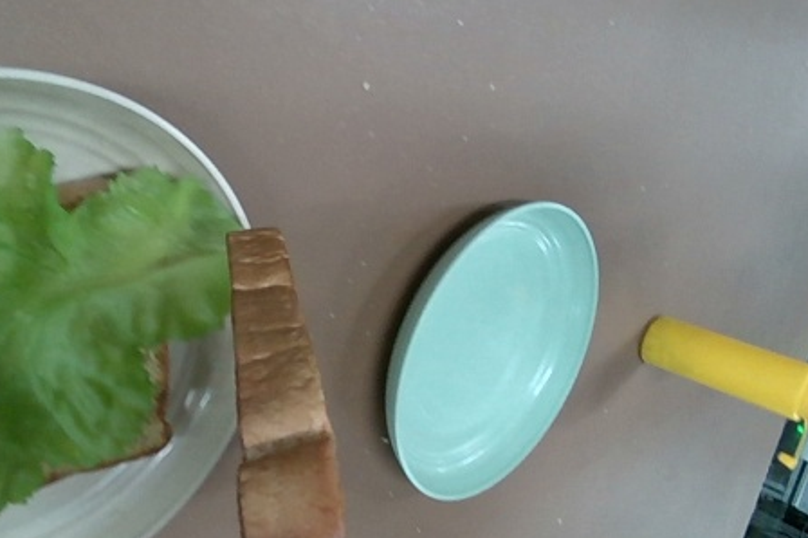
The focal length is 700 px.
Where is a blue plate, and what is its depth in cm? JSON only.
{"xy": [491, 342], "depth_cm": 46.9}
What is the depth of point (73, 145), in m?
0.25
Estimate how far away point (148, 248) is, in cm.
24.9
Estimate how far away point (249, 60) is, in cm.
28.7
